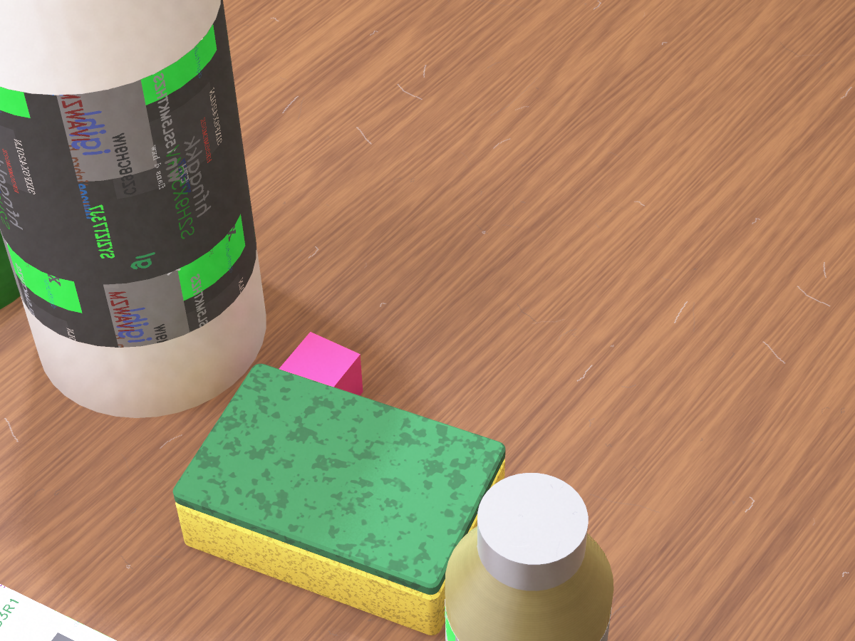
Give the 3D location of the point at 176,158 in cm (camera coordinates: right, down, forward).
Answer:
(-8.0, -5.1, 51.0)

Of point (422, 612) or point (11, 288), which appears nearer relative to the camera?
point (422, 612)

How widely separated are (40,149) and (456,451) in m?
0.17

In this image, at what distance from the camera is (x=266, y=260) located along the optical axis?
0.65 metres

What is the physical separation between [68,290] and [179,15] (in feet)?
0.38

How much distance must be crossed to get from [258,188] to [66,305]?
142 millimetres

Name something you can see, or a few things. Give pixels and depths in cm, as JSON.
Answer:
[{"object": "sponge", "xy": [337, 494], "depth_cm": 52.9}]

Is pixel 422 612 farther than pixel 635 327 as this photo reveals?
No

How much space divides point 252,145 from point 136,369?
0.15 metres

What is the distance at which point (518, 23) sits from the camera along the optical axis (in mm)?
743

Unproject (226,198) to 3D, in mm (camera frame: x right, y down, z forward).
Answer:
(-68, -41, 543)

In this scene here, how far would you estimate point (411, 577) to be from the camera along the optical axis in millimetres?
507

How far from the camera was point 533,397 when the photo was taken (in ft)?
1.95

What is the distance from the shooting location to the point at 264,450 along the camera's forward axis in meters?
0.54

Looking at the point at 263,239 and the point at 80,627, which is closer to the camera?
the point at 80,627

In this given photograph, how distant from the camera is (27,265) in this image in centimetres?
54.6

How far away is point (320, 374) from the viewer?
1.892 ft

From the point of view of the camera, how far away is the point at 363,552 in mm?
514
